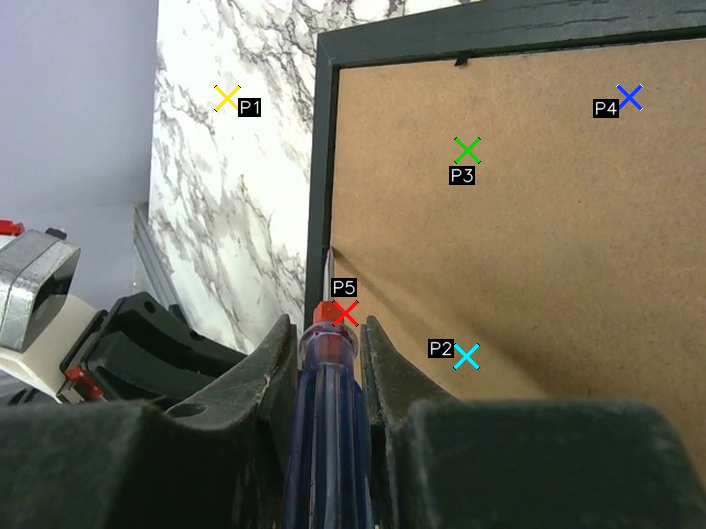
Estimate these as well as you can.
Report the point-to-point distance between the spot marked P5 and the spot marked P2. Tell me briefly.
approx 79 mm
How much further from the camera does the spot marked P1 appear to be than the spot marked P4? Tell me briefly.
223 mm farther.
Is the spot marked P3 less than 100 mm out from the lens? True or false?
false
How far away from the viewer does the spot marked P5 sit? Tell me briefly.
The camera is 230 mm from the spot marked P5.
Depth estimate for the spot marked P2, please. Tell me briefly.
168 mm or so.
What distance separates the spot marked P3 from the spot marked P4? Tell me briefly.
approx 54 mm
